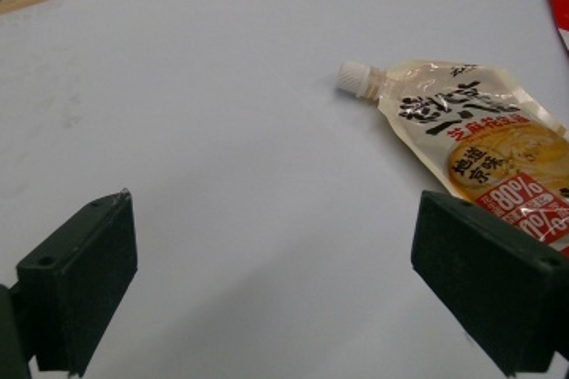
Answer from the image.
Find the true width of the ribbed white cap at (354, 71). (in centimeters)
1.8 cm
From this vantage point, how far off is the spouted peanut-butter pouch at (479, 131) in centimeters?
17.2 cm
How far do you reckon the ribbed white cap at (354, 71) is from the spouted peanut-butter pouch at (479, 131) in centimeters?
7.5 cm
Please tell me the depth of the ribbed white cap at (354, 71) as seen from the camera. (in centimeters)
20.6 cm
